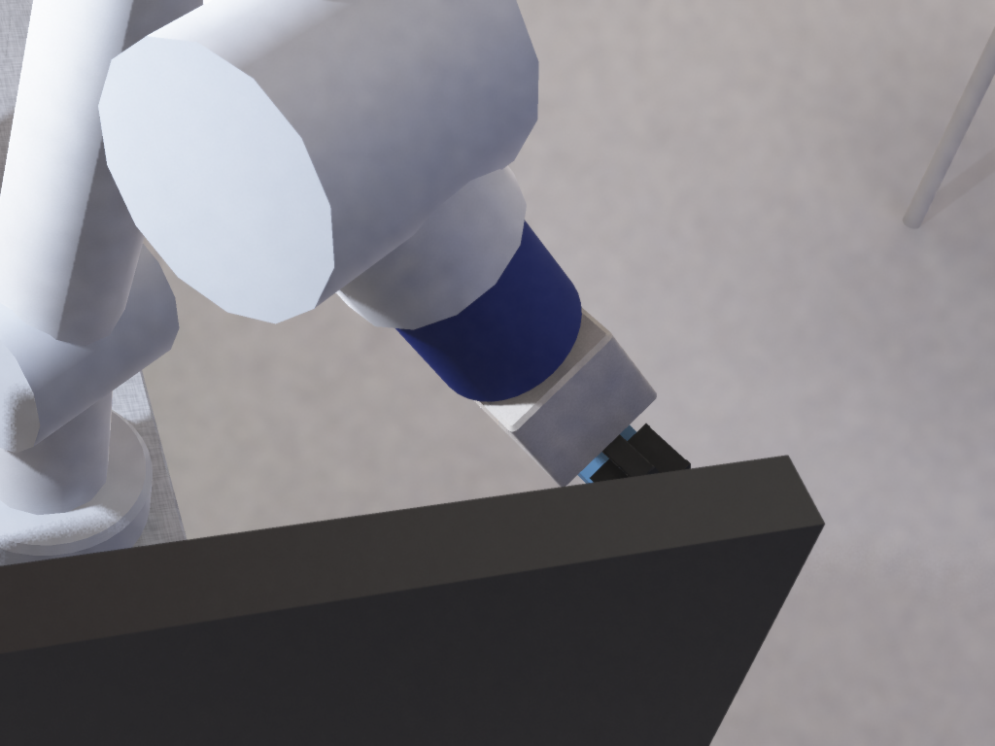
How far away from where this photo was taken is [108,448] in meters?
1.027

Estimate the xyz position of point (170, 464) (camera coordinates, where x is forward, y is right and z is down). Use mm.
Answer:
(2124, -380, 107)

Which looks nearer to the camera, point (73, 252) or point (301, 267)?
point (301, 267)

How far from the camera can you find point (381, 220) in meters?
0.525

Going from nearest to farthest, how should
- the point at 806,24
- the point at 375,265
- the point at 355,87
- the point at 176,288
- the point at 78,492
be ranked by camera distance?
the point at 355,87 < the point at 375,265 < the point at 78,492 < the point at 176,288 < the point at 806,24

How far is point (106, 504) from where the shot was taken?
1.031 meters

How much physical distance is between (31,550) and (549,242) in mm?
1569

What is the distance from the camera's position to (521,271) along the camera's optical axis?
1.991 feet

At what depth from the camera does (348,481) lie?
215.9 centimetres

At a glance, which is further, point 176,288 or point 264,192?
point 176,288

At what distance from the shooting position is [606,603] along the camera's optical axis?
399 millimetres

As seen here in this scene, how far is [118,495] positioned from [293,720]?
66.5 cm

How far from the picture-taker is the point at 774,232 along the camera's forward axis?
2620 millimetres

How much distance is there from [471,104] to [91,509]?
0.554 meters

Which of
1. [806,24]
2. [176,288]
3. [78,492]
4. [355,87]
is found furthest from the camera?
[806,24]

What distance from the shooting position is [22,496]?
1.008 meters

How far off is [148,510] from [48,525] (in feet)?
0.217

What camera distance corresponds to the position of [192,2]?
75.5 cm

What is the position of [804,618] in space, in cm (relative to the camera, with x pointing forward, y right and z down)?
(215.1, 36.1, 28.9)

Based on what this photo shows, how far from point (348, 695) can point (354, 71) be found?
195 millimetres

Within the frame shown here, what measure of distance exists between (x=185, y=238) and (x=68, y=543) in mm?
498

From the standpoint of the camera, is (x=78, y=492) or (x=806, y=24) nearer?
(x=78, y=492)

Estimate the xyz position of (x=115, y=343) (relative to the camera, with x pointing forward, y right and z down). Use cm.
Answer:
(93.7, -19.6, -1.5)
